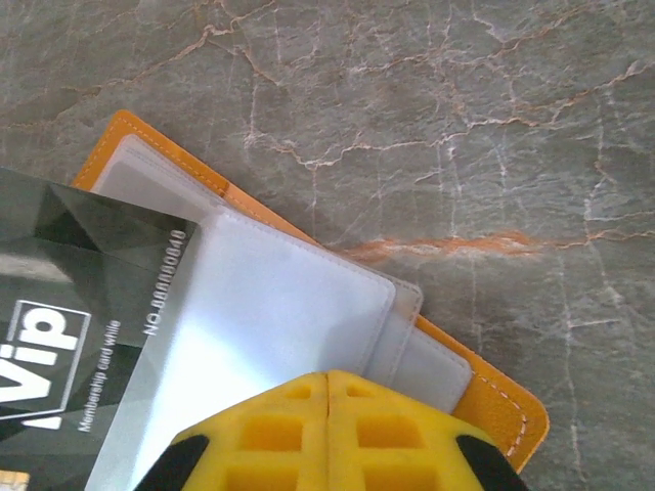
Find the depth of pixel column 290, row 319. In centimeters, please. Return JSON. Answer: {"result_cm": 9.6}
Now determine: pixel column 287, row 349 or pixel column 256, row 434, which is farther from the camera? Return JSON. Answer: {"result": "pixel column 287, row 349"}
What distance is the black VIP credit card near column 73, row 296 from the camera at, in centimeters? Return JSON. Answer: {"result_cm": 9.0}
